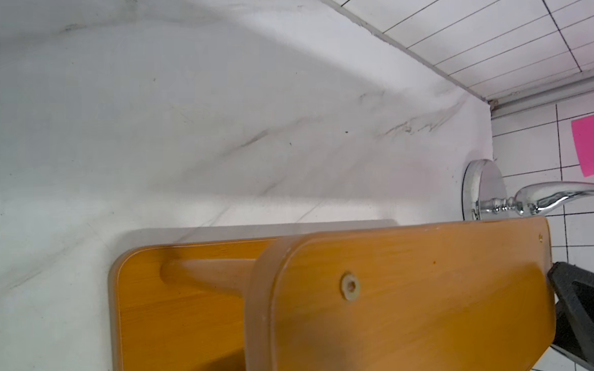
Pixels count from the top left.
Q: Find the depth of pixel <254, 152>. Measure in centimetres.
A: 26.6 centimetres
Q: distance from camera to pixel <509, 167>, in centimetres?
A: 66.5 centimetres
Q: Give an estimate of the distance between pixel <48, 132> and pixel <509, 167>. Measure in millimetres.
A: 728 millimetres
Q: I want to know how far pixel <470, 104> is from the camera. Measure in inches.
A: 23.1 inches
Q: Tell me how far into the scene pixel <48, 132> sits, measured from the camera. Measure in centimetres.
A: 17.9 centimetres
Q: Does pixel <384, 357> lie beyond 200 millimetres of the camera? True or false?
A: False
